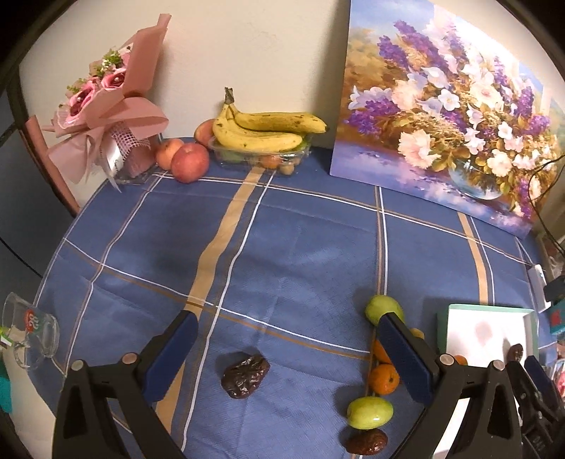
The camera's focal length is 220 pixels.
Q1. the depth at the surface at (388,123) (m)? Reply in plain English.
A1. The surface at (388,123) appears at a camera distance of 0.287 metres.

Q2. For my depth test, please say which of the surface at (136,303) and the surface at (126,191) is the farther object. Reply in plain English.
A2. Comparing how far the surface at (136,303) and the surface at (126,191) are from the camera, the farther is the surface at (126,191).

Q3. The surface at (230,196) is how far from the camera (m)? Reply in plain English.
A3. Along the camera's viewing axis, the surface at (230,196) is 0.346 metres out.

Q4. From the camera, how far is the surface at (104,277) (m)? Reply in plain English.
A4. The surface at (104,277) sits 0.256 metres from the camera.

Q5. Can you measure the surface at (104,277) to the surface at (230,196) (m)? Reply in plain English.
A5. distance from the surface at (104,277) to the surface at (230,196) is roughly 0.256 metres

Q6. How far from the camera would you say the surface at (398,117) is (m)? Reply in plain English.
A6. The estimated depth of the surface at (398,117) from the camera is 0.275 metres.

